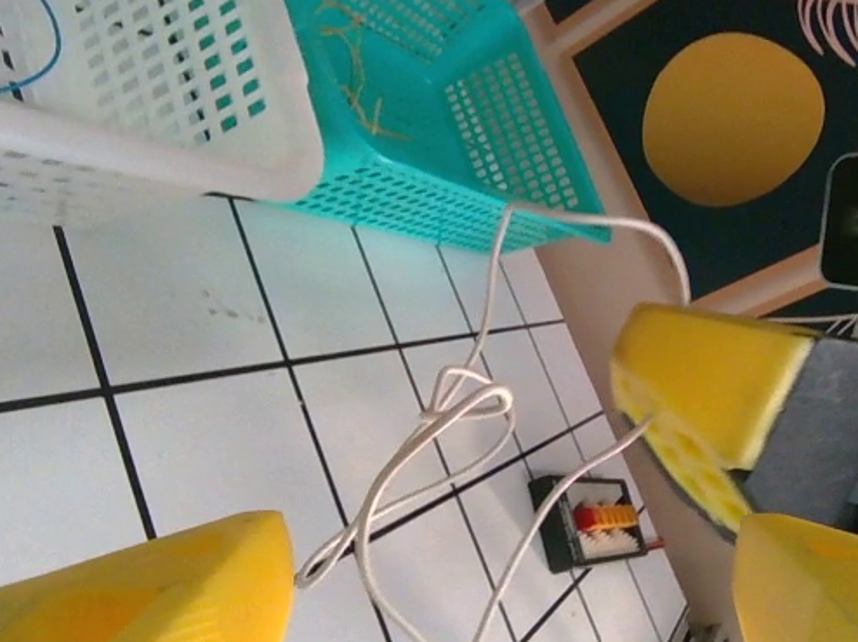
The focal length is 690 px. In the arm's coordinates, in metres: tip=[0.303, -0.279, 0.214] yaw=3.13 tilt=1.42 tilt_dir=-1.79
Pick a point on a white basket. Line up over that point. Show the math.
White basket: at (174, 94)
Going straight down, the gripper lands: below the picture
Error right in the picture ≈ -0.051 m
Error up in the picture ≈ 0.230 m
Picture right, in the arm's axes = (cos(yaw), sin(yaw)) = (cos(3.13), sin(3.13)) = (-1.000, 0.012)
Picture up, in the arm's axes = (-sin(yaw), cos(yaw)) = (-0.012, -1.000)
Move = error right × picture right + error up × picture up = -0.051 × (-1.000, 0.012) + 0.230 × (-0.012, -1.000) = (0.048, -0.231) m
New position = tip + move = (0.303, -0.279) + (0.048, -0.231) = (0.351, -0.510) m
Distance to move = √(0.048² + (-0.231)²) = 0.236 m
Already lined up (within 0.02 m)? 0.236 ≥ 0.02, so no
